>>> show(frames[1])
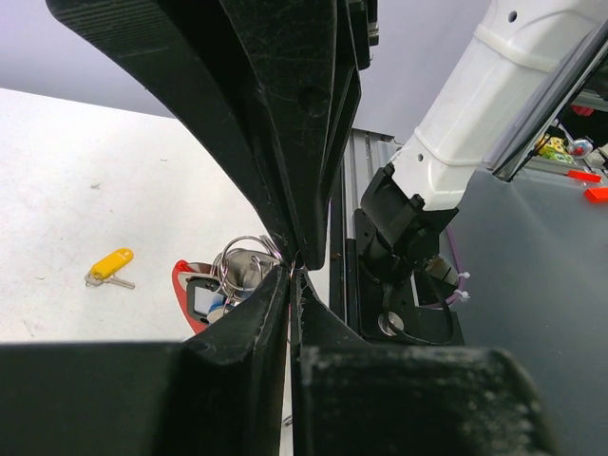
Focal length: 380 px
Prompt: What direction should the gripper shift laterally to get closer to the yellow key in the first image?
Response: left

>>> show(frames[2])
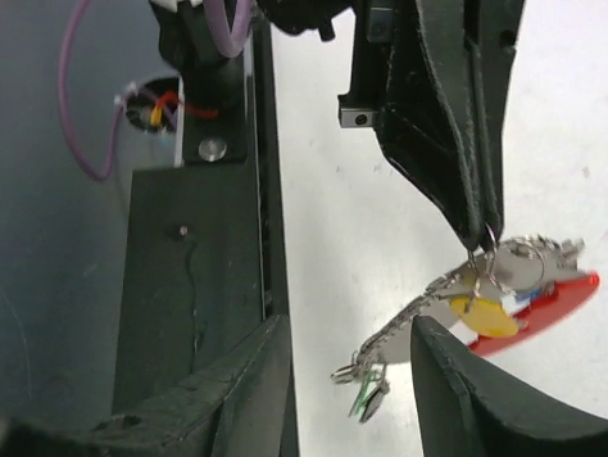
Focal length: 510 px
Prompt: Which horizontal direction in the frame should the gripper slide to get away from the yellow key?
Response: left

